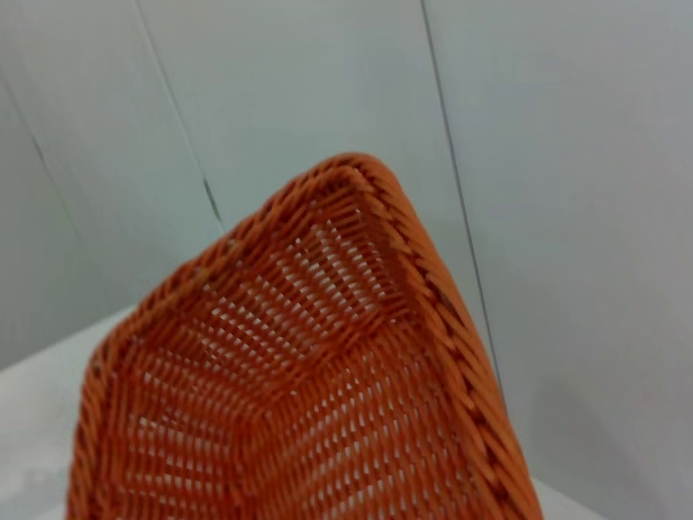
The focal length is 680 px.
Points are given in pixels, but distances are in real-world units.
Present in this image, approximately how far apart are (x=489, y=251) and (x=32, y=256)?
97.0cm

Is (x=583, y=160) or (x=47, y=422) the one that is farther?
(x=47, y=422)

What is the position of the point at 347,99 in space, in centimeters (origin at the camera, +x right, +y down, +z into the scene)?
(0.1, -10.8, 45.6)

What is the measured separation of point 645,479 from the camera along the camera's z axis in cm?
39.6

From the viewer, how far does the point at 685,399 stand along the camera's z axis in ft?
1.122

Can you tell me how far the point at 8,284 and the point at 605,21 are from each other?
42.70 inches

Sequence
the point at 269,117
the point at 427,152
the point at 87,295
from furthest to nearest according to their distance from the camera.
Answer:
the point at 87,295, the point at 269,117, the point at 427,152

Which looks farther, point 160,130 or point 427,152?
point 160,130

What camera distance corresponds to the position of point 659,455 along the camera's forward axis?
0.376 meters

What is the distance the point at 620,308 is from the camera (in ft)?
1.146

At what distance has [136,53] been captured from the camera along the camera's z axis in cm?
67.9

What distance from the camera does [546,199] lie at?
357 mm

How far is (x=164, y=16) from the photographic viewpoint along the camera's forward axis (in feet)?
1.979

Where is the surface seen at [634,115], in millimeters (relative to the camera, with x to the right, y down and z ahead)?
(126, -64, 300)

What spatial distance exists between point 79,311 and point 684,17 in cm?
117.1

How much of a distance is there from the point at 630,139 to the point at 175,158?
1.737 ft

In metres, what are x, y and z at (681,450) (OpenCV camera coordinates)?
(0.177, 0.101, 0.361)

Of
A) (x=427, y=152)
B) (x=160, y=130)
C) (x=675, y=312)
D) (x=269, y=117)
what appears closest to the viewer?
(x=675, y=312)

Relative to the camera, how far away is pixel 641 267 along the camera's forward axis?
12.91 inches

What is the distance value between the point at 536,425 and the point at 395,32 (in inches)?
10.63

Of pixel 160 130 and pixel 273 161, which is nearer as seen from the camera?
pixel 273 161

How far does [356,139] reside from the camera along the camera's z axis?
468mm
